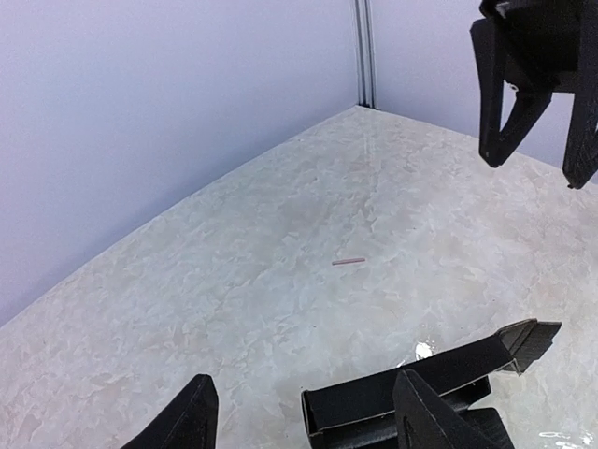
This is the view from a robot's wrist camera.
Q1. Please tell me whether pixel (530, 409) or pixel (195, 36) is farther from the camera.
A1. pixel (195, 36)

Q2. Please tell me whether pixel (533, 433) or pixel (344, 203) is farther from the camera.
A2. pixel (344, 203)

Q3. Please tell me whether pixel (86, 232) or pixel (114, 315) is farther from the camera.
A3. pixel (86, 232)

